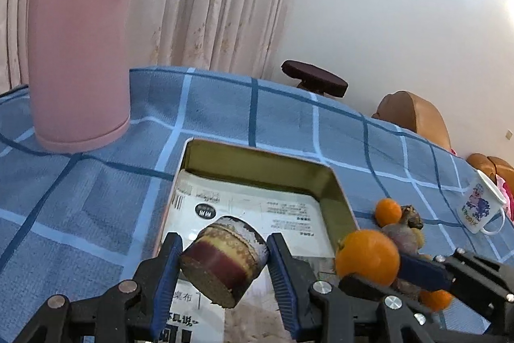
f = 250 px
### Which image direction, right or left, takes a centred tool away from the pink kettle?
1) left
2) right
2) right

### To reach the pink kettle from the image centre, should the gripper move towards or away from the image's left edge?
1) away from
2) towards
2) towards

